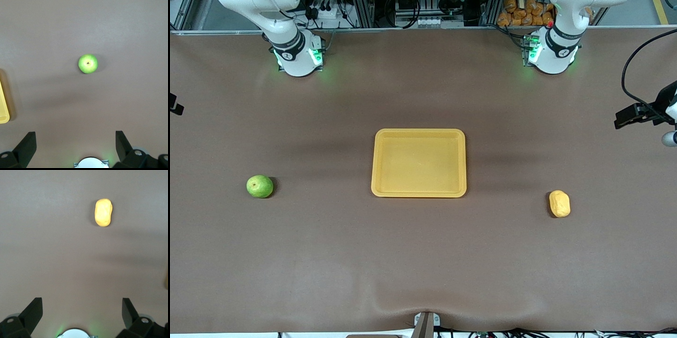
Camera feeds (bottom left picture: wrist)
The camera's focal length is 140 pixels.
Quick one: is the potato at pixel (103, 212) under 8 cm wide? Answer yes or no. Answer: Yes.
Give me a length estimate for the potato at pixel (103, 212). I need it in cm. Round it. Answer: Roughly 9 cm.
